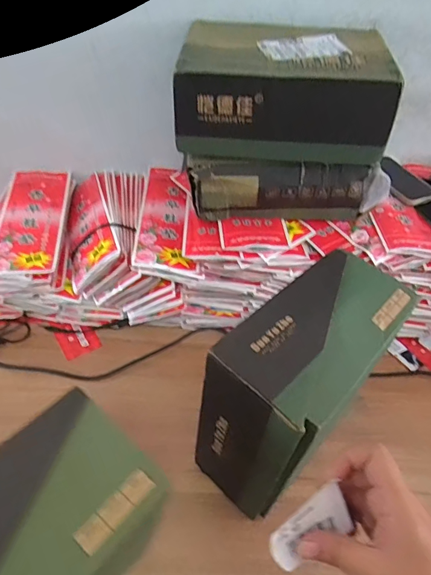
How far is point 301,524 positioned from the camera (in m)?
0.30

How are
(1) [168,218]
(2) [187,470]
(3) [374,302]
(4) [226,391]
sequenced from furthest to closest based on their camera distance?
1. (1) [168,218]
2. (2) [187,470]
3. (3) [374,302]
4. (4) [226,391]

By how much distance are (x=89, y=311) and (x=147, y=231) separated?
19.6cm

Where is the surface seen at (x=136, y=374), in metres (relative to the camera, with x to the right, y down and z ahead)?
(-0.143, 0.159, 0.793)

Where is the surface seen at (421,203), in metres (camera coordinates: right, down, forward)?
(0.383, -0.156, 0.810)

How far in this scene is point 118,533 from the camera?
35.5 cm

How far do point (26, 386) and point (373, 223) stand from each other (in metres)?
0.68

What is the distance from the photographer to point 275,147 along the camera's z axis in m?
0.67

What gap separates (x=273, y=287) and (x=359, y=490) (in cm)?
49.1

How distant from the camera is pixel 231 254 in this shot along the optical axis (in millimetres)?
743

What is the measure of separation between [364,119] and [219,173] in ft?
0.75

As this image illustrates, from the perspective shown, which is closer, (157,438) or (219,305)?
(157,438)

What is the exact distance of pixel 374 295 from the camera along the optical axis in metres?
0.55

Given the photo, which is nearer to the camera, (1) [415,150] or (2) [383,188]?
(2) [383,188]

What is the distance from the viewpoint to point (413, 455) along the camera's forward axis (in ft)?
2.46

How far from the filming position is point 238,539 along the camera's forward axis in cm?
64.9

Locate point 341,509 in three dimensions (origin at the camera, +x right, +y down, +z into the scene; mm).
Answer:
(91, 161, 317)

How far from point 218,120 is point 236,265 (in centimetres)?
23.7

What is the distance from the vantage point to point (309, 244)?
76.4 cm

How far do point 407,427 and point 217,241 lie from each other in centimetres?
47.1

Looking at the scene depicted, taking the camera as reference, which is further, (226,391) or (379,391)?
(379,391)

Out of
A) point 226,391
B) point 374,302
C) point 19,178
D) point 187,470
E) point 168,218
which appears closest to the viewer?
point 226,391

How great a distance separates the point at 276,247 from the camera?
729 millimetres
